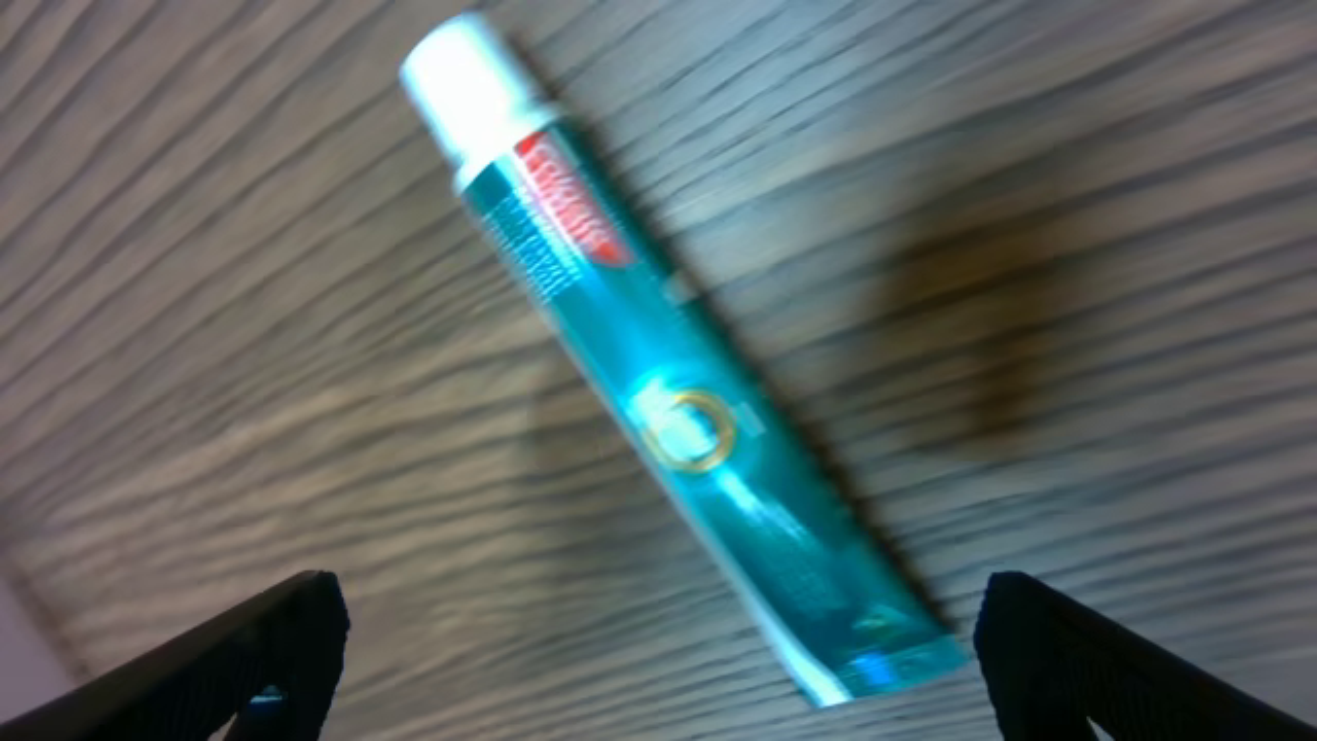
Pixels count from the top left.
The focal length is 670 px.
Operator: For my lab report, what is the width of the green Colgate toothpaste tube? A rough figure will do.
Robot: 2 cm
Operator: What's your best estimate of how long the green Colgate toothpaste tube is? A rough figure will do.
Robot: 14 cm
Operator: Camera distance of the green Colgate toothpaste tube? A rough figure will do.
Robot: 13 cm
